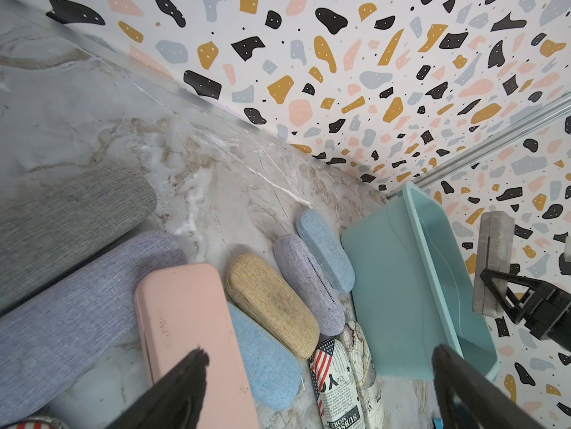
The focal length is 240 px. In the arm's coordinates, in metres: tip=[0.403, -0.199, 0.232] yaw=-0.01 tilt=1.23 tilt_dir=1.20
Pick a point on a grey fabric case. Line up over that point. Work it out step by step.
Grey fabric case: at (53, 222)
Where the gripper would land: (153, 385)
Error right in the picture ≈ -0.114 m
Error up in the picture ≈ 0.095 m
Picture right, in the arm's axes = (cos(yaw), sin(yaw)) = (cos(-0.01), sin(-0.01)) = (1.000, -0.010)
Picture up, in the arm's axes = (-sin(yaw), cos(yaw)) = (0.010, 1.000)
Move = error right × picture right + error up × picture up = -0.114 × (1.000, -0.010) + 0.095 × (0.010, 1.000) = (-0.113, 0.096) m
Target = tip + move = (0.403, -0.199) + (-0.113, 0.096) = (0.290, -0.103) m
Length of the move = √((-0.113)² + 0.096²) = 0.148 m
Lined up already (within 0.02 m)? 0.148 ≥ 0.02, so no
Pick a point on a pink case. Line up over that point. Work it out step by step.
Pink case: at (187, 326)
Where the gripper would land: (153, 385)
Error right in the picture ≈ -0.003 m
Error up in the picture ≈ 0.037 m
Picture right, in the arm's axes = (cos(yaw), sin(yaw)) = (cos(-0.01), sin(-0.01)) = (1.000, -0.010)
Picture up, in the arm's axes = (-sin(yaw), cos(yaw)) = (0.010, 1.000)
Move = error right × picture right + error up × picture up = -0.003 × (1.000, -0.010) + 0.037 × (0.010, 1.000) = (-0.003, 0.037) m
Target = tip + move = (0.403, -0.199) + (-0.003, 0.037) = (0.400, -0.162) m
Length of the move = √((-0.003)² + 0.037²) = 0.037 m
Lined up already (within 0.02 m)? 0.037 ≥ 0.02, so no
